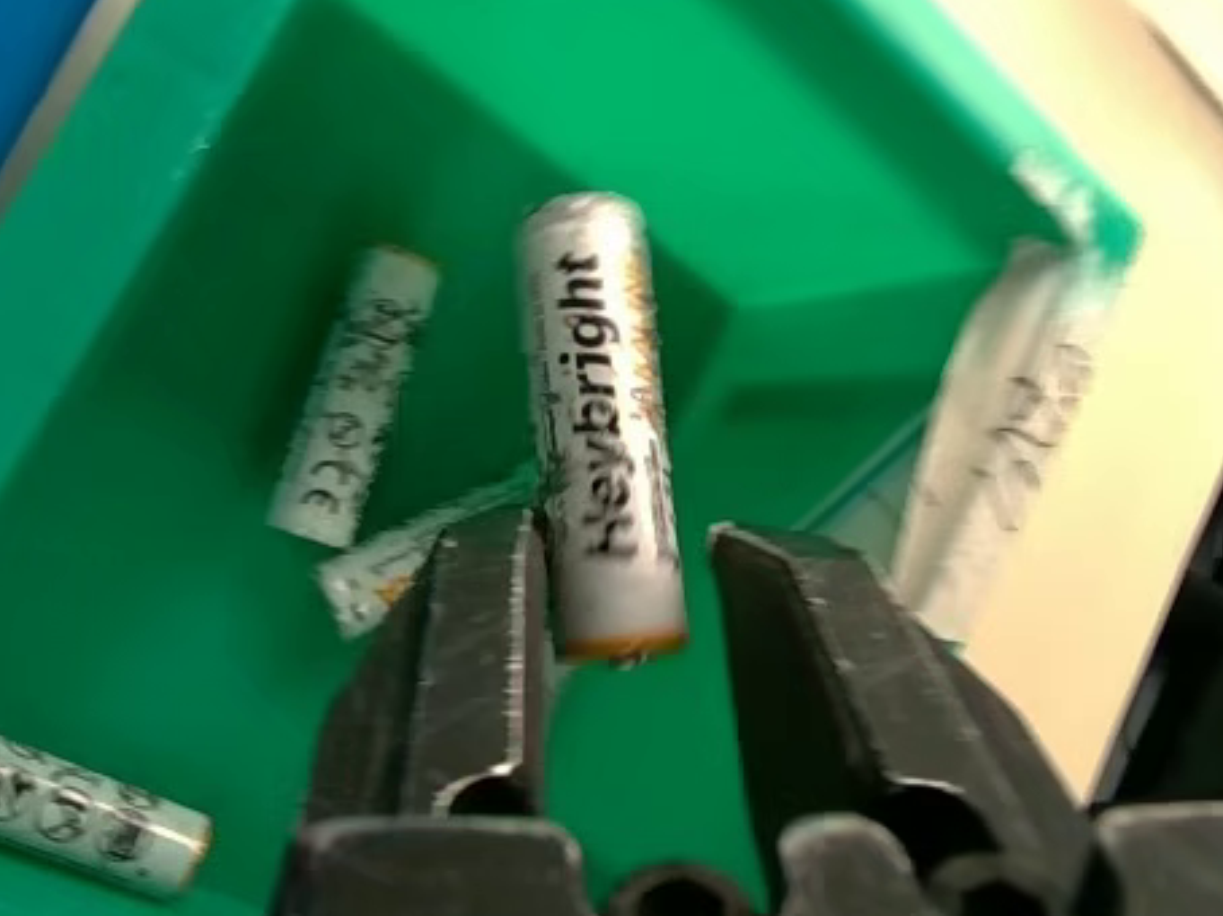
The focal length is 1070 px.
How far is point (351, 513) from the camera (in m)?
0.178
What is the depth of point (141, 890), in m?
0.156
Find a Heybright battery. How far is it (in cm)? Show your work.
Position in the image: (599, 421)
Endpoints: (535, 435), (663, 421)
Size in pixels = sqrt((663 - 535)^2 + (435 - 421)^2) = 129 px
True size ≈ 1.4 cm
Distance = focal length * true size / size in pixels = 1070 * 1.4 / 129 = 11.6 cm
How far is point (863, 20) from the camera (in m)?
0.124
